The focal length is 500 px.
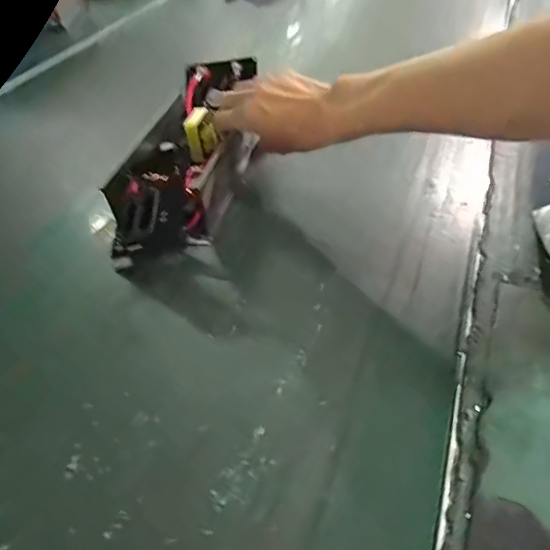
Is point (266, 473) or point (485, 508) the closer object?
point (485, 508)

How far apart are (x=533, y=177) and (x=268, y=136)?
251 millimetres

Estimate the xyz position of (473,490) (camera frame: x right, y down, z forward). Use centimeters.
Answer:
(10.4, 11.4, 26.5)

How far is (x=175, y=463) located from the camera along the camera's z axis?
1.007ft

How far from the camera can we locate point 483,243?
414 millimetres

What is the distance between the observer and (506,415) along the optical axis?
29.3 cm

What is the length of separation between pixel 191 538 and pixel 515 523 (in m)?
0.17

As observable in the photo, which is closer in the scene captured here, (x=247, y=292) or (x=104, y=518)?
(x=104, y=518)

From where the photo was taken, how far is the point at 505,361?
12.68 inches

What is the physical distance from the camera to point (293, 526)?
10.53 inches

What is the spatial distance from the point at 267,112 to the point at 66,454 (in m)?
0.32

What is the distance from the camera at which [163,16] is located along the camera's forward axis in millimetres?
1131

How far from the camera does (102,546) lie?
0.901ft

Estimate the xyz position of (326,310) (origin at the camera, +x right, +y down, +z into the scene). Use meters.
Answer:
(0.039, 0.027, 0.382)

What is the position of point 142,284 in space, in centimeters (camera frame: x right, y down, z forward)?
(-11.7, 0.8, 44.1)

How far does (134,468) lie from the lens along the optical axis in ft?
1.01

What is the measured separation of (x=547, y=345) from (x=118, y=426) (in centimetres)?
28.7

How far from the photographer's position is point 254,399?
0.34 m

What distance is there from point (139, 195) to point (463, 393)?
317 millimetres

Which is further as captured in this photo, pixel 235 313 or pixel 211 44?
pixel 211 44

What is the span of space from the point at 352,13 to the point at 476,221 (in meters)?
1.03

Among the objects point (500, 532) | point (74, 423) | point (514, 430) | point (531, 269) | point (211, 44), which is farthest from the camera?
point (211, 44)

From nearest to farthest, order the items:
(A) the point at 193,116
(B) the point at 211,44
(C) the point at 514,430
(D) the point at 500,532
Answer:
(D) the point at 500,532, (C) the point at 514,430, (A) the point at 193,116, (B) the point at 211,44
